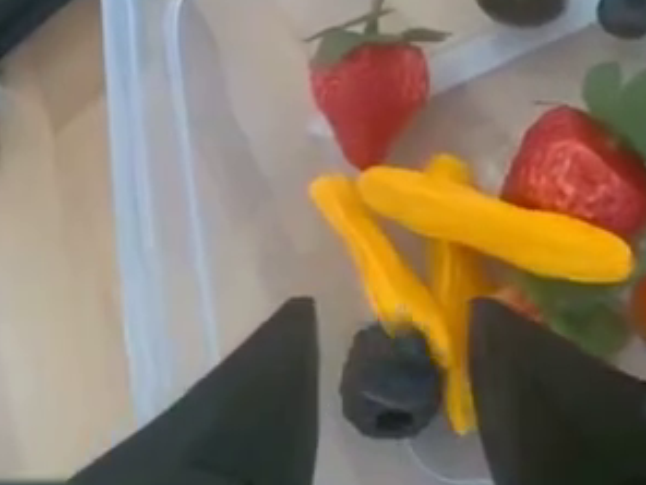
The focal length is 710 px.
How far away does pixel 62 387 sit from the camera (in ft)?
0.738

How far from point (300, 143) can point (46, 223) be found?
0.332 ft

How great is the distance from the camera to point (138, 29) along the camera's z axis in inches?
6.55

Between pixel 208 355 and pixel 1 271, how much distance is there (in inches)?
3.88

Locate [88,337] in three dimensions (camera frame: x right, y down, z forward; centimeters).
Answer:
(-7.5, 3.0, 22.7)

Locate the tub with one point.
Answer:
[134,92]

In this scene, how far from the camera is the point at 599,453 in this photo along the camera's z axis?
6.8cm

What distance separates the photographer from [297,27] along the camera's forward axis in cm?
23.2

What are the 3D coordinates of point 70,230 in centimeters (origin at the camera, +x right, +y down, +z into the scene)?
(-8.8, -0.4, 24.6)

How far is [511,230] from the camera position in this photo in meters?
0.147

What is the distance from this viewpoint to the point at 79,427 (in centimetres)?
21.7

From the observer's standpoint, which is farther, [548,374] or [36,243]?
[36,243]

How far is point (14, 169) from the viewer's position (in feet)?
0.886

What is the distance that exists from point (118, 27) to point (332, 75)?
0.054 meters

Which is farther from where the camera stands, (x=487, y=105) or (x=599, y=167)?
(x=487, y=105)

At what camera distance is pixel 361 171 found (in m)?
0.192

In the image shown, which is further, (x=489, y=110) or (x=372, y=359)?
(x=489, y=110)

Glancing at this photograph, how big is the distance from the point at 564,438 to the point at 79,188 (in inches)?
8.38
